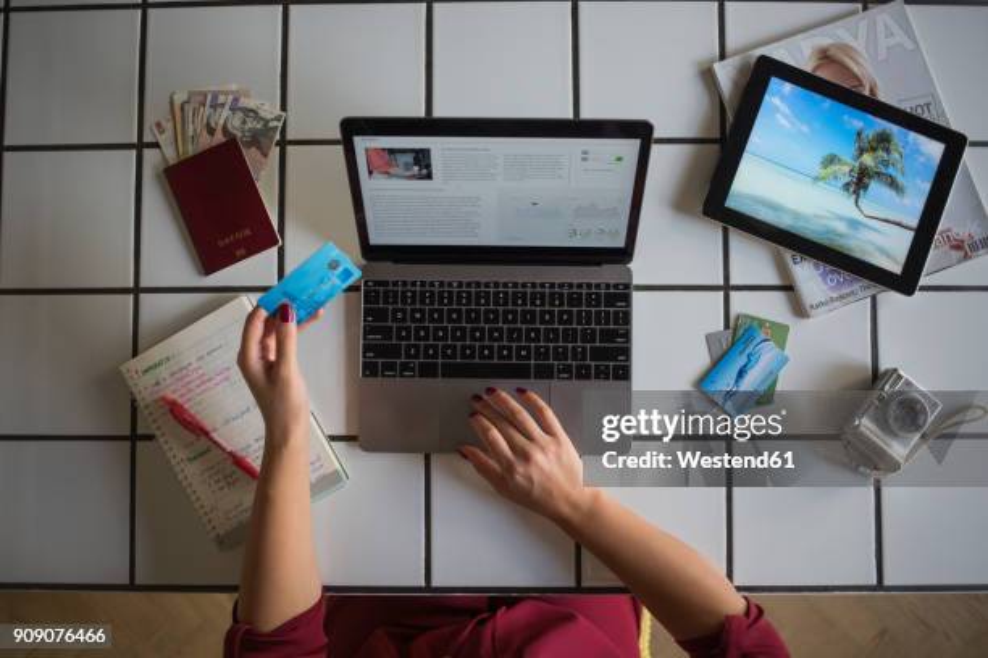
1. Quick question, how long is the laptop keyboard?
a. 80cm
b. 140cm
c. 46cm
d. 26cm
d
2. i wonder if the open notebook is wider than 23cm
a. No
b. Yes
a
3. Could you tell me how long the blue credit card at (312,283) is in the real world?
a. 9cm
b. 23cm
c. 15cm
a
4. I'm curious how wide the laptop is.
a. 54cm
b. 30cm
b
5. For this image, determine the depth of the blue credit card at (312,283).
a. 75cm
b. 138cm
a
6. gripper aperture needed for the small camera at (890,424)?
a. 10cm
b. 21cm
a
7. 20cm: is the tablet wider than that?
a. Yes
b. No
b
